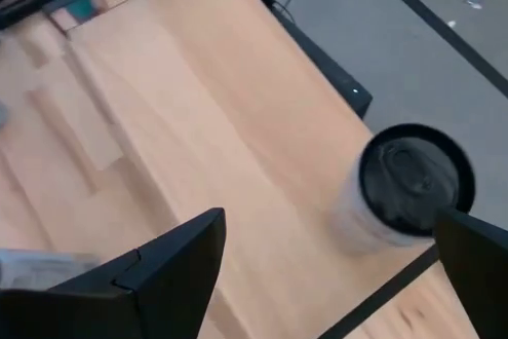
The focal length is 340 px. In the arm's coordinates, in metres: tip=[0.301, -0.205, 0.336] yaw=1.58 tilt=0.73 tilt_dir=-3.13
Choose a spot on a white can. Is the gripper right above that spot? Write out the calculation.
White can: at (402, 197)
Where the gripper would land: (314, 265)
Offset right in the picture ≈ 0.035 m
Offset up in the picture ≈ 0.019 m
Picture right, in the arm's axes = (cos(yaw), sin(yaw)) = (cos(1.58), sin(1.58)) = (-0.009, 1.000)
Picture up, in the arm's axes = (-sin(yaw), cos(yaw)) = (-1.000, -0.009)
Move = offset right × picture right + offset up × picture up = 0.035 × (-0.009, 1.000) + 0.019 × (-1.000, -0.009) = (-0.019, 0.035) m
Target = tip + move = (0.301, -0.205) + (-0.019, 0.035) = (0.282, -0.170) m
Distance to move = √((-0.019)² + 0.035²) = 0.040 m
Lined up (within 0.02 m)? 0.040 ≥ 0.02, so no
